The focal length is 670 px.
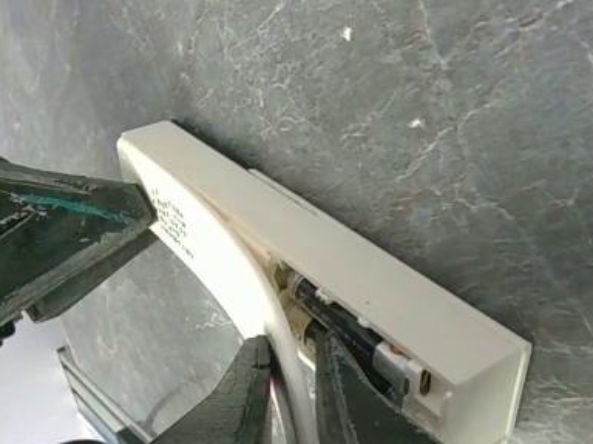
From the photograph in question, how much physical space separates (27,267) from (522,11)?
0.531 feet

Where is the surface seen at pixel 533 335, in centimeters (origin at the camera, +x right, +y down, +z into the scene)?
(4.7, 2.2, 12.9)

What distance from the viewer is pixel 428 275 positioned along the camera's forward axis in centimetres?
15.0

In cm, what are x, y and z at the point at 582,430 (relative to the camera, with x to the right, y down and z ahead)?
(5.6, 4.1, 12.6)

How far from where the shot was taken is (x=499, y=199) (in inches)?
4.97

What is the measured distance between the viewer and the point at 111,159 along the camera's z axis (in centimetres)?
31.8

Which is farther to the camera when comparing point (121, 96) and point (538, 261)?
point (121, 96)

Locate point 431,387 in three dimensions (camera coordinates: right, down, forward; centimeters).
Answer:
(2.6, 3.2, 12.4)

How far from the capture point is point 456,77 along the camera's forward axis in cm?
12.6

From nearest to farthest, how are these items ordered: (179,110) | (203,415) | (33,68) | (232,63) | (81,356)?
(203,415), (232,63), (179,110), (33,68), (81,356)

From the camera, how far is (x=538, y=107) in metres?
0.113

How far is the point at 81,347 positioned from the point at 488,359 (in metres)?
0.509

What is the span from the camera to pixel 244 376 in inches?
4.44

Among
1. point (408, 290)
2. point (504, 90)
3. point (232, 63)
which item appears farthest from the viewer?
point (232, 63)

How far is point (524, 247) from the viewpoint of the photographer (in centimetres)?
12.4

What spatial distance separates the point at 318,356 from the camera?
136mm

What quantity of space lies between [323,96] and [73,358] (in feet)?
1.815

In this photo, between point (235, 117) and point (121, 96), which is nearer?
point (235, 117)

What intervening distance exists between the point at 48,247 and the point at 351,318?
0.112m

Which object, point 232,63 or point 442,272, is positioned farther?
point 232,63

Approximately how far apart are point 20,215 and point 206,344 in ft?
0.370

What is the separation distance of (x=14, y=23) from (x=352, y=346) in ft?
1.078

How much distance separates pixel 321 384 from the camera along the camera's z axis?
0.119m
